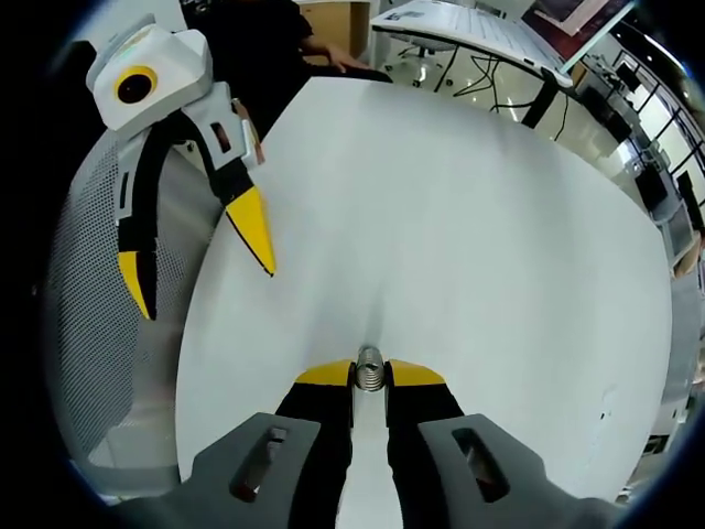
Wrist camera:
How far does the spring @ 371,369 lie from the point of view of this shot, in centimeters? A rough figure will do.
11 centimeters
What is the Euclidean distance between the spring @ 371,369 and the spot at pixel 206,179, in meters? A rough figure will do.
0.25 meters
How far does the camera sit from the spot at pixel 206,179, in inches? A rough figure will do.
8 inches
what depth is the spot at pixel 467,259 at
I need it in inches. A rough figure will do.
8 inches
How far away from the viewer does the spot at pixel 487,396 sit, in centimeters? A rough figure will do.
17 centimeters
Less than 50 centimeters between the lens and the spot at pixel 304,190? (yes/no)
Yes
